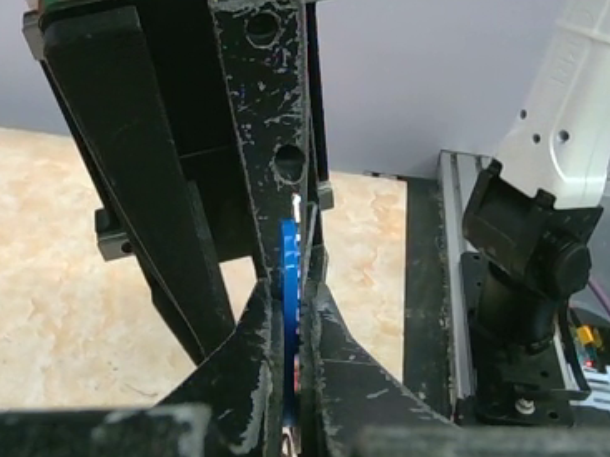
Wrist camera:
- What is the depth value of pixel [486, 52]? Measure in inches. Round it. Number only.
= 29
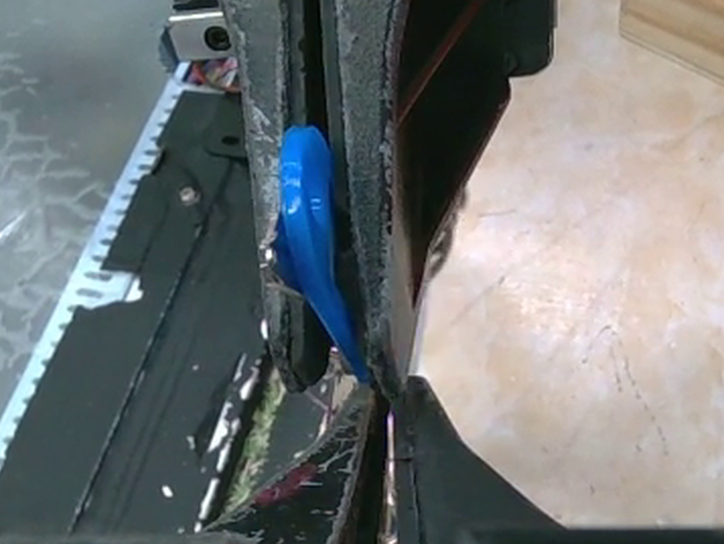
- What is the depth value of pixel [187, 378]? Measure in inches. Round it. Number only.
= 16
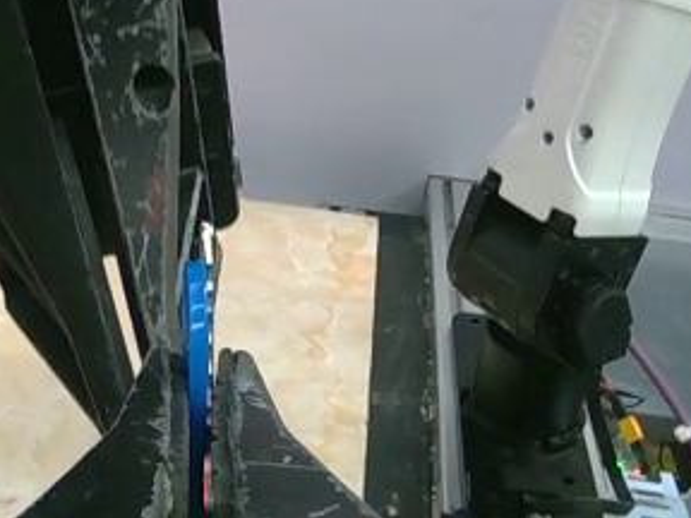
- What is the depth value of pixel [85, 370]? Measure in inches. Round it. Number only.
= 6
